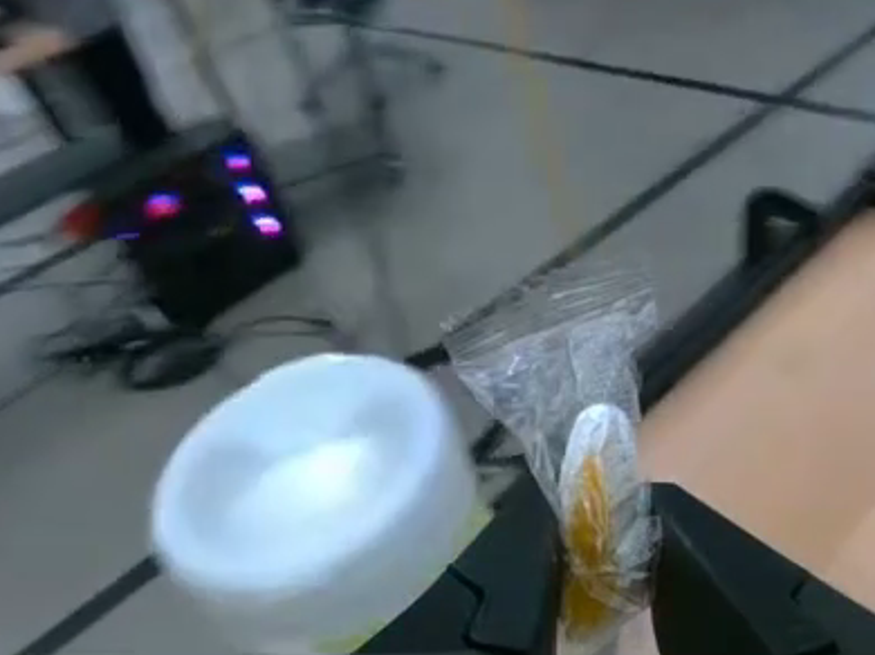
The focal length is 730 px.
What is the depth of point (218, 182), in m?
2.286
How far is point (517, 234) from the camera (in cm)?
242.2
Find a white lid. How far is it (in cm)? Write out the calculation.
Position in the image: (312, 505)
Edge pixels: (211, 605), (431, 384)
Size in pixels = sqrt((431 - 211)^2 + (605 - 384)^2) = 312 px
True size ≈ 9.9 cm
Distance = focal length * true size / size in pixels = 730 * 9.9 / 312 = 23.2 cm
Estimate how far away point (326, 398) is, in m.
0.264
